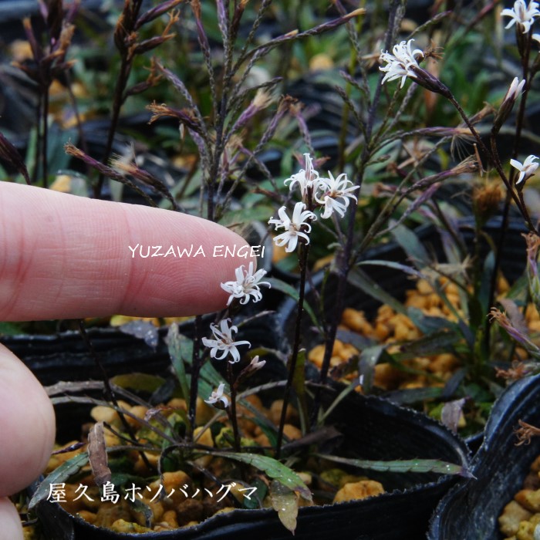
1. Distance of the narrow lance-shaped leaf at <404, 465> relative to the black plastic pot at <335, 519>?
Somewhere around 1.6 centimeters.
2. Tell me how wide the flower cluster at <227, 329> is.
0.9 centimeters, roughly.
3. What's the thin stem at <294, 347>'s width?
The thin stem at <294, 347>: about 0.1 centimeters.
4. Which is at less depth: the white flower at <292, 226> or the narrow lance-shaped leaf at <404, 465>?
I'd say the white flower.
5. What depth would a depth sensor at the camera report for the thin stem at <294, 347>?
The camera is 17.8 centimeters from the thin stem at <294, 347>.
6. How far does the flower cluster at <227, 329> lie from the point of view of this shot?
Somewhere near 17.0 centimeters.
